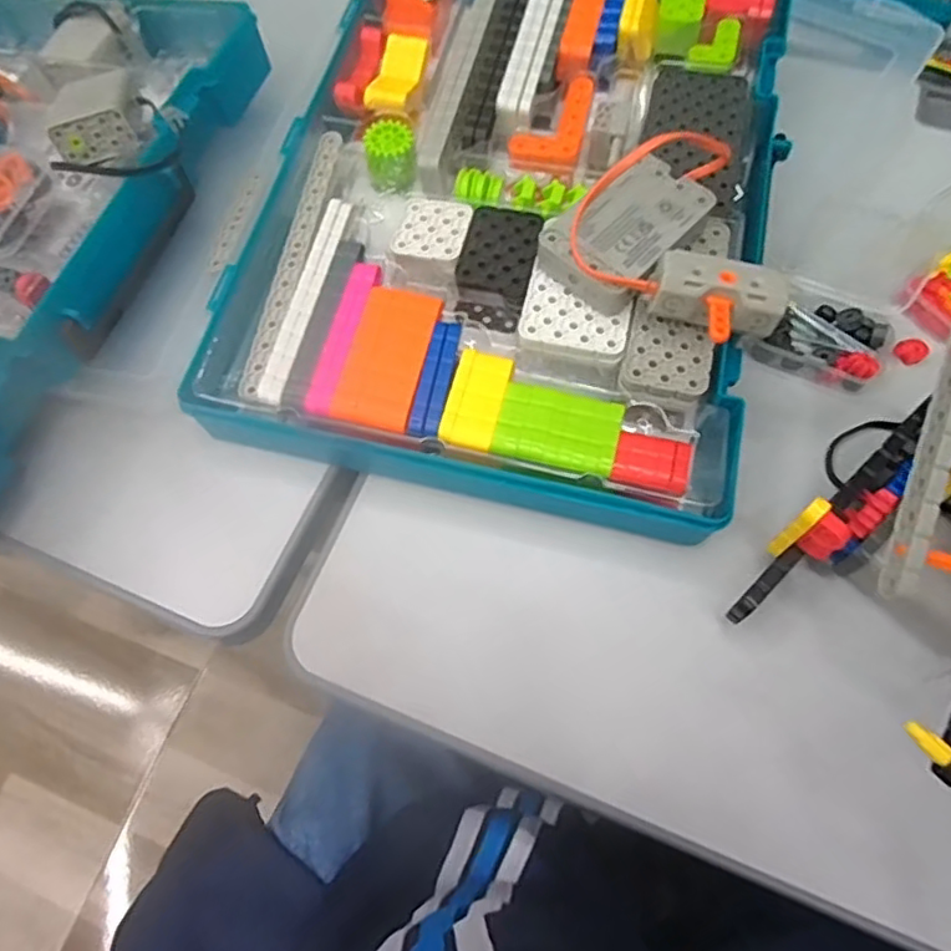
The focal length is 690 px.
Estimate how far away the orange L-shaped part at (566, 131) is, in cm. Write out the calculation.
Edge pixels: (581, 73), (557, 174)
True size ≈ 5.8 cm
Size in the image = sqrt((581 - 557)^2 + (174 - 73)^2) = 104 px
Depth = focal length * true size / size in the image = 690 * 5.8 / 104 = 38.5 cm
